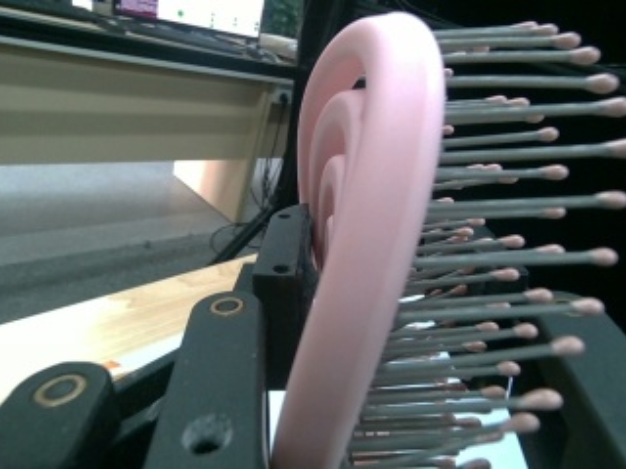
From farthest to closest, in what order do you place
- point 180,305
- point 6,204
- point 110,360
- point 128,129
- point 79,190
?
point 79,190, point 6,204, point 128,129, point 180,305, point 110,360

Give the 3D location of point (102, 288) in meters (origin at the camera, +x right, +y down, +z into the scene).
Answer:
(-0.701, 0.180, 1.436)

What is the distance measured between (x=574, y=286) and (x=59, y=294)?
1510 mm

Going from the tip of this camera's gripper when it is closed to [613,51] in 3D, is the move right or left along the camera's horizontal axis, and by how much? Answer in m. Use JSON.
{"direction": "right", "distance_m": 0.703}

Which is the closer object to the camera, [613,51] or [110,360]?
[110,360]

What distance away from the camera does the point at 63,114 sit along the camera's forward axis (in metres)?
1.328

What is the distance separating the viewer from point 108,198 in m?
1.942

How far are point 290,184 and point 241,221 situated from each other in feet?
1.821

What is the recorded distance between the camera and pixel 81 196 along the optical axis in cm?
189.4

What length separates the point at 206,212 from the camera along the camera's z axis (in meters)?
2.075

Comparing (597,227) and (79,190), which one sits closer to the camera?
(597,227)

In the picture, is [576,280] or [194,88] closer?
[576,280]

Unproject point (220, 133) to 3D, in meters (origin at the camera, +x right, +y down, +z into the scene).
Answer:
(-0.384, -0.418, 1.776)

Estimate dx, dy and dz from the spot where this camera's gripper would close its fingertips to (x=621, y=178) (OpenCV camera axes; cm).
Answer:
(71.0, -13.3, 85.5)

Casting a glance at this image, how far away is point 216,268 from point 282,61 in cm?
113.0

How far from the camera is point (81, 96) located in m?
1.337

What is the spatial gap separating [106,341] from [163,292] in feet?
0.314

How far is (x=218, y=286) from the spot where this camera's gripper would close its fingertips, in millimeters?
422

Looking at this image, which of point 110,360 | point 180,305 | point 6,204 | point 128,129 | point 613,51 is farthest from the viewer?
point 6,204

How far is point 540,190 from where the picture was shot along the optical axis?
1.081 m

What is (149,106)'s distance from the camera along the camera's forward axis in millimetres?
1509

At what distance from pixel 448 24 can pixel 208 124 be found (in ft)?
3.201

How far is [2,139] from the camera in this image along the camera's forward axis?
1.250 meters

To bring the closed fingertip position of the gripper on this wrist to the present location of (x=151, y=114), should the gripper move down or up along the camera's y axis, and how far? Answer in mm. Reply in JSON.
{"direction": "up", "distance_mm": 432}

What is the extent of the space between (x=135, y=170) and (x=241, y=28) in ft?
2.995

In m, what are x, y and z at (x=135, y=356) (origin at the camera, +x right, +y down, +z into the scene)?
(-0.152, 0.105, 0.368)

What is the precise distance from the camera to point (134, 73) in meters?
1.411
